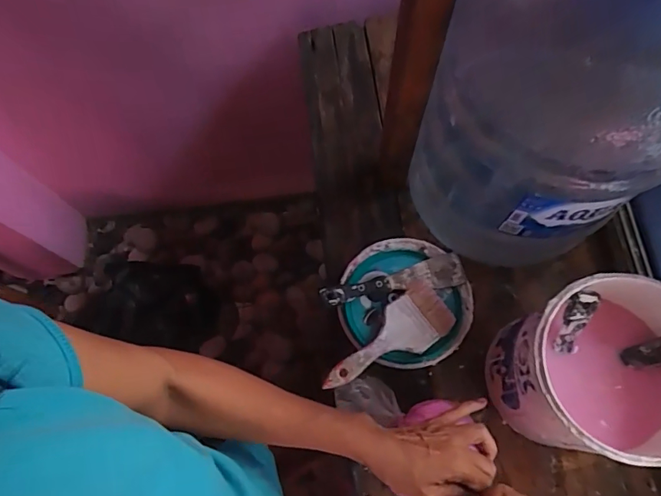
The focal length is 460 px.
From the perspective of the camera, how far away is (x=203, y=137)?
4.192 feet

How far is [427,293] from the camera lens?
623 mm

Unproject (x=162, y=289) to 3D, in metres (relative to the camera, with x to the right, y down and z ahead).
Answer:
(-0.480, 0.121, 1.294)

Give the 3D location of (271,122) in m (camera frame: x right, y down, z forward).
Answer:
(-0.162, -0.338, 1.262)

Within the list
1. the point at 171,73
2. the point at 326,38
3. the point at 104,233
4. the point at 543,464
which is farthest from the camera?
the point at 104,233

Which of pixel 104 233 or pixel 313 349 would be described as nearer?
pixel 313 349

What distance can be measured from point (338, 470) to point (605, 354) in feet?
2.833

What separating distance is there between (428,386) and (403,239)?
0.206 m

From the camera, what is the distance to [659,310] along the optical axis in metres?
0.492

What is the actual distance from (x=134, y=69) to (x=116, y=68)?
37 mm

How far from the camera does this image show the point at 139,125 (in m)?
1.206

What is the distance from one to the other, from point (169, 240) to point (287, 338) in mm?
515

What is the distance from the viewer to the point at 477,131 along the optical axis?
451 mm

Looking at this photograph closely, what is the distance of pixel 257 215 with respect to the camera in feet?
4.910

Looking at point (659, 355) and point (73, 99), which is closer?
point (659, 355)

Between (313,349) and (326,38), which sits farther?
(313,349)

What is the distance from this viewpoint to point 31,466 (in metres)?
0.189

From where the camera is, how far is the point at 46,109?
1.080 m

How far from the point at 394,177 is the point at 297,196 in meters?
0.826

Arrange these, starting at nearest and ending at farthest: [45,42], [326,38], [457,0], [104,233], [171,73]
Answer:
[457,0], [326,38], [45,42], [171,73], [104,233]

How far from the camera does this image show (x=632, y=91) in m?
0.349

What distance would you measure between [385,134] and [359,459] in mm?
381

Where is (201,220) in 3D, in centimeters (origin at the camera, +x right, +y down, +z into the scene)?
(-42.2, -8.8, 149.1)
